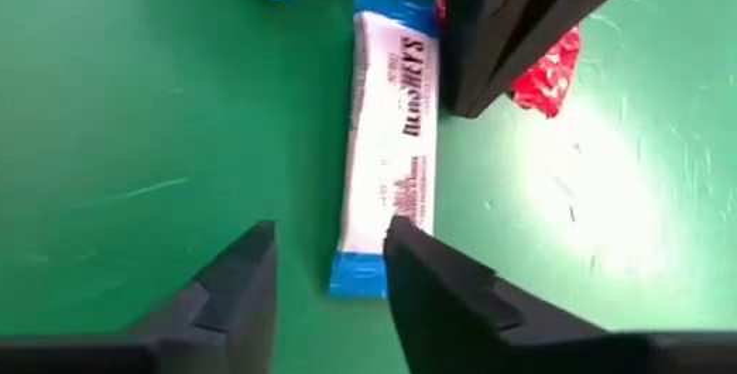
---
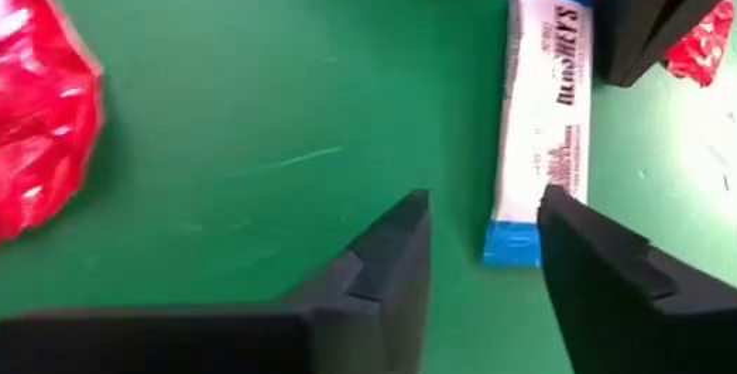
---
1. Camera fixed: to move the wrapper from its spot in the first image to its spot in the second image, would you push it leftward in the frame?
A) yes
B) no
B
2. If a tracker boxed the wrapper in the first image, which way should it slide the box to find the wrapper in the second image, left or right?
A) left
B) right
B
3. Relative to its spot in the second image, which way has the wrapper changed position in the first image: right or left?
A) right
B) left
B
